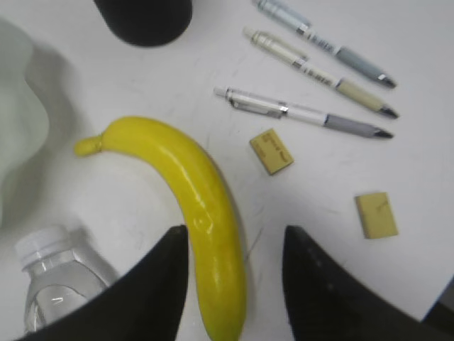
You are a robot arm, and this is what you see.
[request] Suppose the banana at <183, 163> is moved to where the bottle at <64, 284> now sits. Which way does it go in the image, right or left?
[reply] left
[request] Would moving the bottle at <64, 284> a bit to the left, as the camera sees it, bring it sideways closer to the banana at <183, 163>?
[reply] no
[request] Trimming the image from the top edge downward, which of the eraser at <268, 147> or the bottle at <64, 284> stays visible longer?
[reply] the bottle
